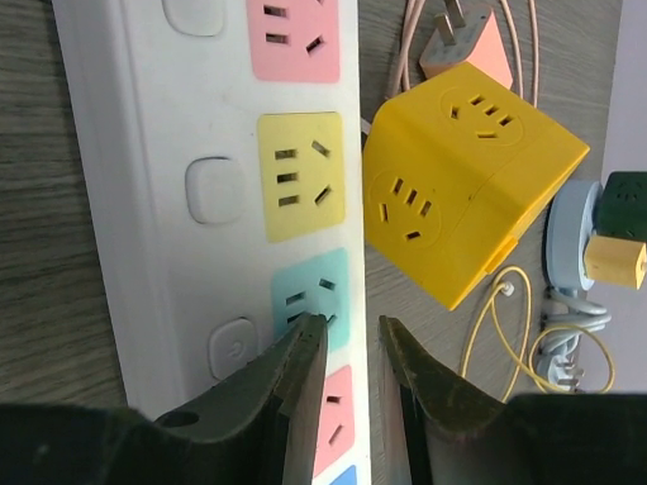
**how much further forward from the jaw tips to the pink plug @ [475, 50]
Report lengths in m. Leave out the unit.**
0.134

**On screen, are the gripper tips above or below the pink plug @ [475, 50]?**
below

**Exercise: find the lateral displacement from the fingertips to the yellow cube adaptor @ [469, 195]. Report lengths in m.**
right 0.039

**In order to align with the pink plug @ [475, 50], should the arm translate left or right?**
right

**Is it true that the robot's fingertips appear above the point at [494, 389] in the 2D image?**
yes

